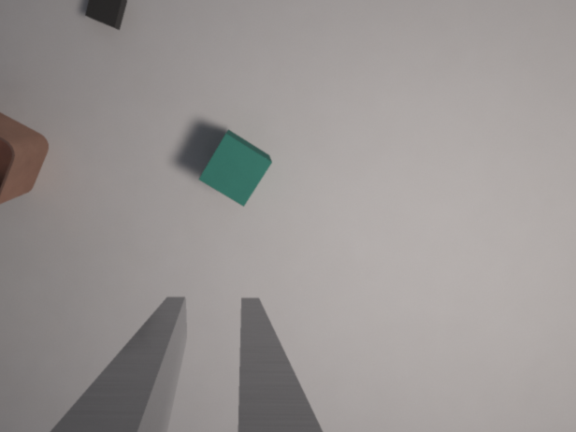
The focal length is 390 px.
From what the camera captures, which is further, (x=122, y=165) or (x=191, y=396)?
(x=191, y=396)

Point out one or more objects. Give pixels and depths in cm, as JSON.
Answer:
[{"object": "block", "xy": [236, 168], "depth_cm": 39.4}]

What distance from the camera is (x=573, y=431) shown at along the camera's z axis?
605 mm

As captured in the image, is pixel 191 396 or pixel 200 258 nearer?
pixel 200 258

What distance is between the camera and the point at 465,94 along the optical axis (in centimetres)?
45.2

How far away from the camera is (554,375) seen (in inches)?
22.58

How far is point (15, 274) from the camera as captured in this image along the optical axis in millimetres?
457

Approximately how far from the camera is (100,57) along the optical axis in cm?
40.0

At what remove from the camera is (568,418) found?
0.597m

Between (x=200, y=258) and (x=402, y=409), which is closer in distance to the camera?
(x=200, y=258)

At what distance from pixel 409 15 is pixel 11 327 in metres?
0.603

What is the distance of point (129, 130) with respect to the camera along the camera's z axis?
42.4 centimetres

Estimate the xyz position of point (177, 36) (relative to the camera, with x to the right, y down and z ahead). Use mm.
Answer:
(-118, -188, 403)

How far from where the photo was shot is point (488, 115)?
462 millimetres

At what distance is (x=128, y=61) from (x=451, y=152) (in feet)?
1.222

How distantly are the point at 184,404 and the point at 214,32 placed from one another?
0.479m

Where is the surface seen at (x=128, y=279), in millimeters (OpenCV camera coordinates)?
(-201, 80, 473)

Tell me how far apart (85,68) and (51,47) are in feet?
0.130
